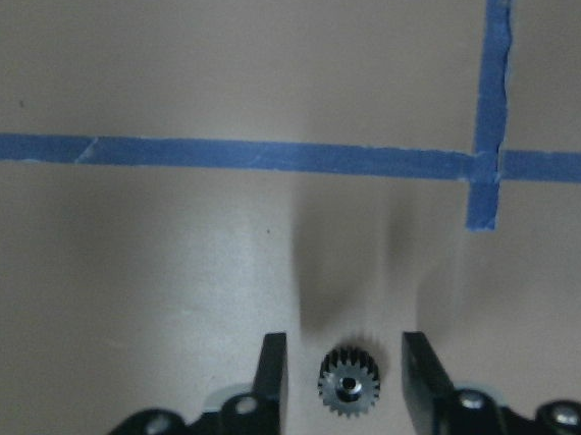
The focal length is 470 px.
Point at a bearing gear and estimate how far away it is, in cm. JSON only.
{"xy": [349, 381], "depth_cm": 16.9}
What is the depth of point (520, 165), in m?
0.158
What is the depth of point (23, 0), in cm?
16.6
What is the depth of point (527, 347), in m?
0.166
